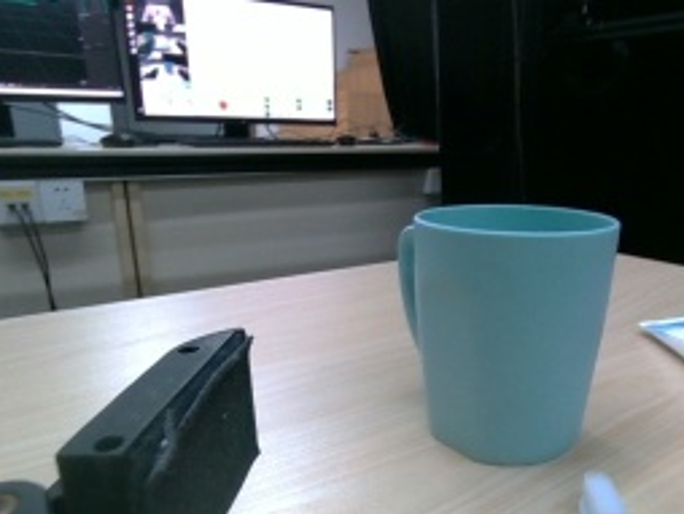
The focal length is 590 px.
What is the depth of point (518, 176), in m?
1.486
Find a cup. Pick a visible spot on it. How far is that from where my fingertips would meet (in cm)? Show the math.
Where the fingertips would meet: pixel (469, 361), depth ≈ 11.4 cm
Cup: pixel (504, 262), depth ≈ 21.5 cm
Ahead = object depth − fingertip depth = 21.5 − 11.4 = 10.1 cm
Right of the fingertips ≈ 2.1 cm
Down from the fingertips ≈ -3.0 cm
Distance = √(ahead² + right² + down²) = √(10.1² + 2.1² + (-3.0)²) = 10.7 cm
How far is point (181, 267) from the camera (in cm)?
146.4
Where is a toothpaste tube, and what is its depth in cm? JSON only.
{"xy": [682, 332], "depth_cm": 37.3}
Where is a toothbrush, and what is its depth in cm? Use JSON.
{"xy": [599, 507], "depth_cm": 19.9}
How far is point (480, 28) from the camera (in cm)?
145.4
